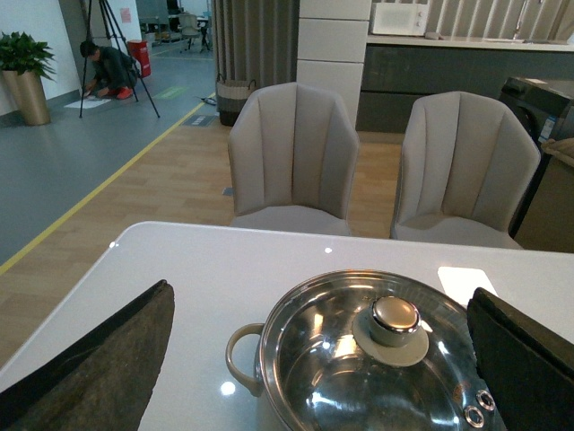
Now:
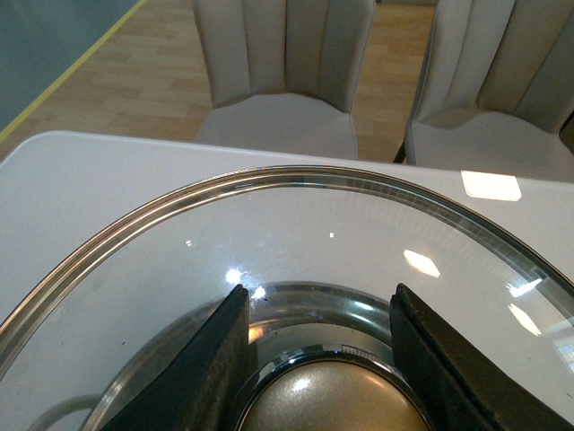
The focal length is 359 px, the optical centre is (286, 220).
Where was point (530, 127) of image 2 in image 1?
[485, 228]
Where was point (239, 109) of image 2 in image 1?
[257, 217]
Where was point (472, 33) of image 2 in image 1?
[430, 162]
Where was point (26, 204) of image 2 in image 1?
[139, 267]
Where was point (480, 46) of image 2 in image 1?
[437, 170]
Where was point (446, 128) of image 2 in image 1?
[421, 229]
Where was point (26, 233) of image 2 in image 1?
[143, 284]
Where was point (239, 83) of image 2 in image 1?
[256, 198]
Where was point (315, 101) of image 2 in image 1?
[316, 211]
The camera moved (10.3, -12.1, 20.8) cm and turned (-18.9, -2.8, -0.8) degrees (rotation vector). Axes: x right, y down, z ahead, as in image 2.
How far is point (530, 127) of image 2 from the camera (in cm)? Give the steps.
In image 1: (485, 228)
Lens distortion: small
With the camera's turn undone = (485, 228) rotated by (18.9, 2.8, 0.8) degrees = (520, 108)
Parallax in y = 108 − 127 = -19 px
Pixels from centre = 108 − 220 = -112 px
Depth = (focal length × move down − pixels from centre × move ahead) ÷ parallax = (359 × (-12.1) − (-112) × 20.8) ÷ (-19) = (-4343.9 − (-2329.6)) ÷ (-19) = -2014.3 ÷ (-19) = 106.0 cm
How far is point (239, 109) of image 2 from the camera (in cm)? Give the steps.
In image 1: (257, 217)
Lens distortion: small
With the camera's turn undone = (257, 217) rotated by (18.9, 2.8, 0.8) degrees = (274, 94)
Parallax in x = 274 − 239 = 35 px
Pixels from centre = 274 − 286 = -12 px
Depth = (focal length × move right − pixels from centre × move ahead) ÷ parallax = (359 × 10.3 − (-12) × 20.8) ÷ 35 = (3697.7 − (-249.6)) ÷ 35 = 3947.3 ÷ 35 = 112.8 cm
